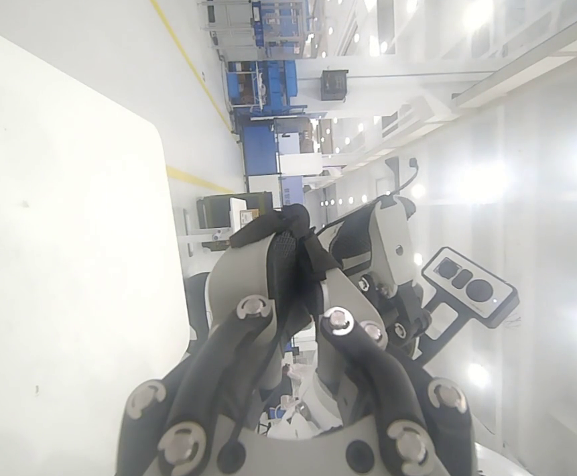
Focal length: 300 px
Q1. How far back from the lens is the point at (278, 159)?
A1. It's 21.8 feet away.

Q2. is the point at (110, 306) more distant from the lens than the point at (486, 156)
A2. No

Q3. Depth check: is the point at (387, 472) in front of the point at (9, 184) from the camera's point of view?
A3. Yes

